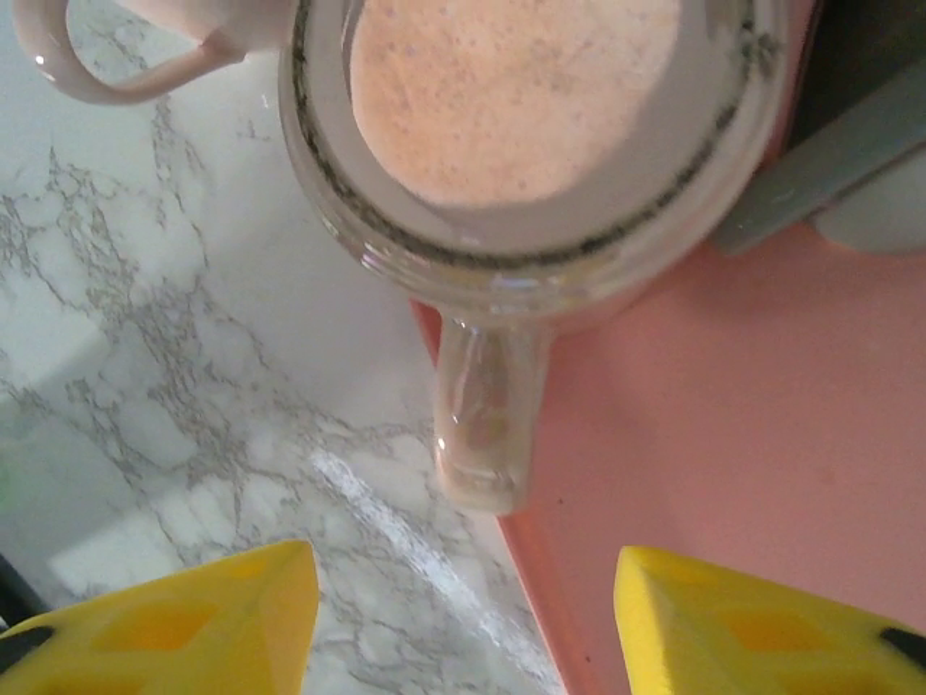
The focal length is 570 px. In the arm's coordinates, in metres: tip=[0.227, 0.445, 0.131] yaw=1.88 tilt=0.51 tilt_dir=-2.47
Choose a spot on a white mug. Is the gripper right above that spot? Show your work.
White mug: pixel (229, 29)
Where the gripper would land: (491, 530)
Gap right in the picture ≈ -0.099 m
Gap up in the picture ≈ 0.150 m
Picture right, in the arm's axes = (cos(yaw), sin(yaw)) = (cos(1.88), sin(1.88)) = (-0.304, 0.953)
Picture up, in the arm's axes = (-sin(yaw), cos(yaw)) = (-0.953, -0.304)
Move = gap right * picture right + gap up * picture up = -0.099 * (-0.304, 0.953) + 0.150 * (-0.953, -0.304) = (-0.113, -0.140) m
Goal = tip + move = (0.227, 0.445) + (-0.113, -0.140) = (0.114, 0.305) m
Length of the move = sqrt((-0.113)^2 + (-0.140)^2) = 0.180 m
Lined up (within 0.02 m)? 0.180 >= 0.02, so no
